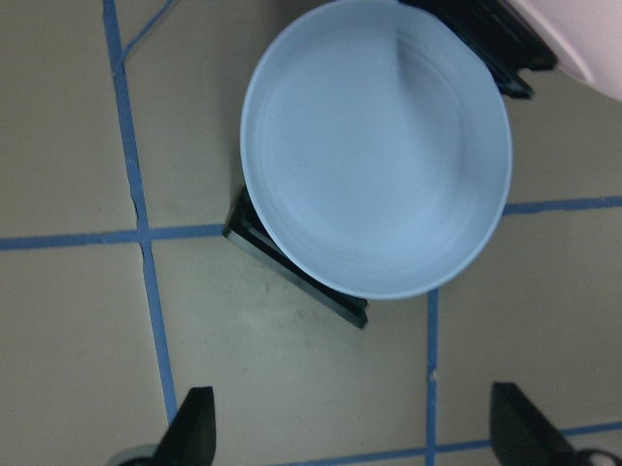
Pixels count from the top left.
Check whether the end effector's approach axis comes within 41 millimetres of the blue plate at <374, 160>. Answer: No
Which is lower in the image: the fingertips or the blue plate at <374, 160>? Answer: The fingertips
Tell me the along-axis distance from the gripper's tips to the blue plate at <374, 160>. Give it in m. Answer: About 0.198 metres
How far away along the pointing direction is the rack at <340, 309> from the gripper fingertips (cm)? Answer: About 15.3 centimetres
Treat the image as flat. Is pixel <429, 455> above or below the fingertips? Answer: Below
